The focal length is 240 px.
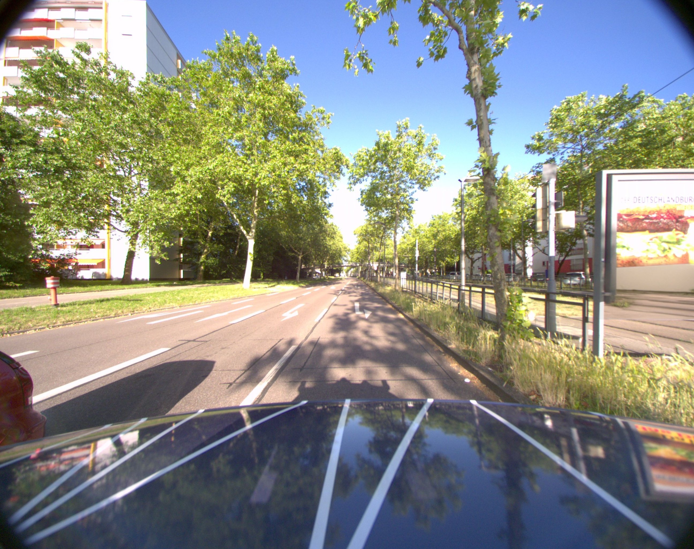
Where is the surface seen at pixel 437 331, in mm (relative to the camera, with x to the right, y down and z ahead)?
(2361, 1422, 6443)

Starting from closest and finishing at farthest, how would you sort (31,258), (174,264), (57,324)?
(57,324) → (31,258) → (174,264)

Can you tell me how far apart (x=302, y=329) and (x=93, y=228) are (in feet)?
55.7

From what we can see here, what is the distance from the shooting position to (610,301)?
319 cm

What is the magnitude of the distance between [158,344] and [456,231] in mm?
40687

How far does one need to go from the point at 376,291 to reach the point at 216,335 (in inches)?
583

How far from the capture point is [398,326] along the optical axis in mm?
7716

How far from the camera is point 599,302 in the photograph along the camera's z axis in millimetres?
3231

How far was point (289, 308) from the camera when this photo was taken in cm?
1250

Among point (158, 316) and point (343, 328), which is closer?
point (343, 328)

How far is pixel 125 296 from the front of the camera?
44.7 feet

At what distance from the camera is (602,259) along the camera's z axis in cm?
323

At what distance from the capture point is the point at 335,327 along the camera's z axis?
308 inches

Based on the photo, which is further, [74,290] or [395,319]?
[74,290]

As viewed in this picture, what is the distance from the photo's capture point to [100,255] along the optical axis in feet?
111

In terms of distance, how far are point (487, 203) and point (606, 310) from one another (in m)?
2.26

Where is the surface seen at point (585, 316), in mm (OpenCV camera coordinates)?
(3405, 565, 3497)

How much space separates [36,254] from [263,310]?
14.5m

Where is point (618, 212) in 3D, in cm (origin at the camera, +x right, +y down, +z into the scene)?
(348, -83, 314)

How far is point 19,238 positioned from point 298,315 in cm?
1758

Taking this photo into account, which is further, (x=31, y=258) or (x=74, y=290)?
(x=74, y=290)

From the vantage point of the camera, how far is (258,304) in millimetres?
14995

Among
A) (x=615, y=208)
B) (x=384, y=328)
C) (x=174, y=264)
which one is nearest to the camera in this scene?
(x=615, y=208)
